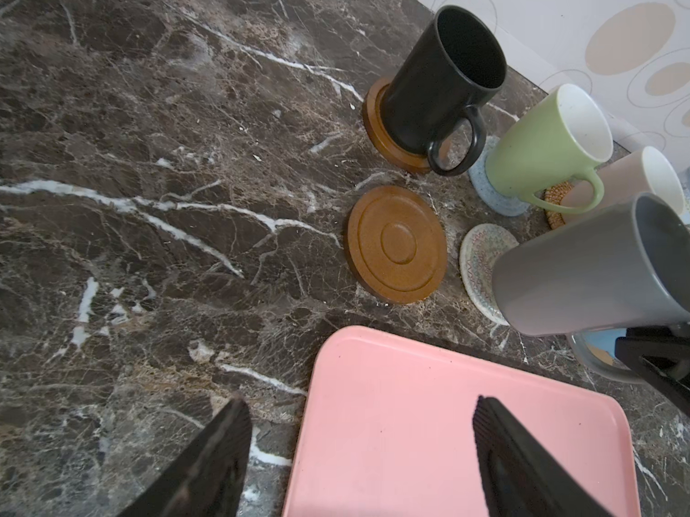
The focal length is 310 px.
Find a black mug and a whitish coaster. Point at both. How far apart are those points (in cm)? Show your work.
Black mug: at (440, 79), depth ≈ 25.5 cm
Whitish coaster: at (479, 259), depth ≈ 33.4 cm
Offset across the image ≈ 15.8 cm
Depth offset = 33.4 − 25.5 = 7.9 cm
Straight-line distance = √(offset across the image² + depth offset²) = √(15.8² + 7.9²) = 17.7 cm
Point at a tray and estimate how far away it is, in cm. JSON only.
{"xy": [449, 444], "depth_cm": 26.4}
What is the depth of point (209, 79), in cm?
26.7
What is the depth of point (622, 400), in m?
0.379
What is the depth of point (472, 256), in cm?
33.0
